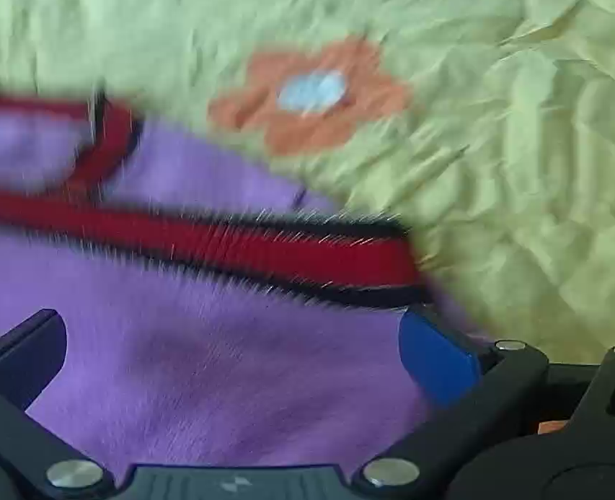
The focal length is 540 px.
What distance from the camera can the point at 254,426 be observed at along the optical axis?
14.8 centimetres

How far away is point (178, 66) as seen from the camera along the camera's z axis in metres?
0.290

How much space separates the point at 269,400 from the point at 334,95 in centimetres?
15.6

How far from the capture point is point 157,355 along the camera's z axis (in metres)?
0.165

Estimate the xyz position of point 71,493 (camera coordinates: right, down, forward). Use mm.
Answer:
(-26, 29, 53)

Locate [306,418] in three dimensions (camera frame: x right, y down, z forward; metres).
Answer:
(0.001, 0.048, 0.147)

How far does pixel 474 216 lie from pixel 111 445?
14.7 cm

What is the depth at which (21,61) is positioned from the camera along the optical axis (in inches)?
12.79

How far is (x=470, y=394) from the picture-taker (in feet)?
0.263

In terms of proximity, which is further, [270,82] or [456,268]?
[270,82]

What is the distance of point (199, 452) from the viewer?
144mm

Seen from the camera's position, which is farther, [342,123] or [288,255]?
[342,123]

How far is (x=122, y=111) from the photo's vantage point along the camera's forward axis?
0.815 ft

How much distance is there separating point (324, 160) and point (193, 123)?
73 mm

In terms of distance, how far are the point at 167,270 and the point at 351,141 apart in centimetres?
9.8

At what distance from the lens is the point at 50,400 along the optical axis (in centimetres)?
15.8

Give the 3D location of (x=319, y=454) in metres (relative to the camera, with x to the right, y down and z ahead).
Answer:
(0.004, 0.056, 0.140)

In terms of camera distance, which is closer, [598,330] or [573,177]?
[598,330]

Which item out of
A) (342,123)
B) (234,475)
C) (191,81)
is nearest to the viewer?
(234,475)

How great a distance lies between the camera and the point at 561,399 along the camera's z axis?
0.286ft

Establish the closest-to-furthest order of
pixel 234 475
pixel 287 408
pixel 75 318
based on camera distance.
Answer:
pixel 234 475
pixel 287 408
pixel 75 318

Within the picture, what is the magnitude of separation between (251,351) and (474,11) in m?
0.244

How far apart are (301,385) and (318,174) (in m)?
0.096
